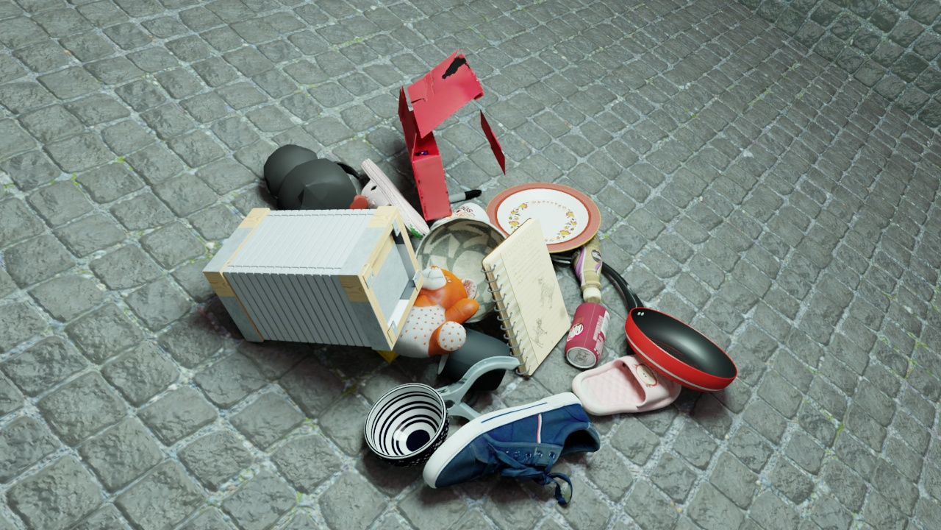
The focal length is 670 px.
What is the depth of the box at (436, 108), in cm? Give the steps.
Endpoints: (404, 86), (445, 217)
True size ~ 24.8 cm
Size in pixels = sqrt((445 - 404)**2 + (217 - 86)**2) = 137 px
Depth = focal length * true size / size in pixels = 670 * 24.8 / 137 = 121.3 cm
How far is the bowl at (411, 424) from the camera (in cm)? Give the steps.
Endpoints: (364, 424), (449, 424)
True size ~ 12.1 cm
Size in pixels = 449 - 364 = 85 px
Depth = focal length * true size / size in pixels = 670 * 12.1 / 85 = 95.4 cm
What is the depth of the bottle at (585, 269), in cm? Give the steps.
Endpoints: (593, 236), (593, 302)
True size ~ 12.9 cm
Size in pixels = 302 - 236 = 66 px
Depth = focal length * true size / size in pixels = 670 * 12.9 / 66 = 131.0 cm
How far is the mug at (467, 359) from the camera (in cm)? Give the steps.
Endpoints: (504, 342), (472, 399)
True size ~ 10.4 cm
Size in pixels = sqrt((504 - 472)**2 + (399 - 342)**2) = 65 px
Depth = focal length * true size / size in pixels = 670 * 10.4 / 65 = 107.2 cm
